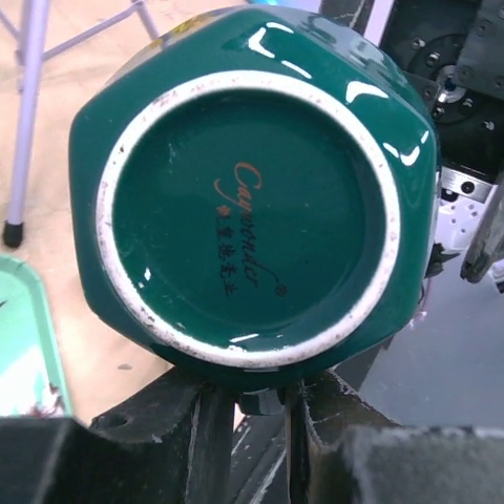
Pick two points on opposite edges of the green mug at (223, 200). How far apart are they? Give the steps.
Real span ≈ 6.6 cm
Edges: (73, 214), (437, 181)
Apparent span = √((437 - 73)² + (214 - 181)²) = 365 px
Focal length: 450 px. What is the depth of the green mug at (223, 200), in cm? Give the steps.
Distance from the camera = focal length × real span / apparent span = 450 × 6.6 / 365 = 8.1 cm
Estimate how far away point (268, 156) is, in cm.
7.9
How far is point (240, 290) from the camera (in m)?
0.086
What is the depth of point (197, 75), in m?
0.074
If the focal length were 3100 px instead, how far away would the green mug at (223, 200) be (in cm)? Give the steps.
Distance from the camera = focal length × real span / apparent span = 3100 × 6.6 / 365 = 56.1 cm
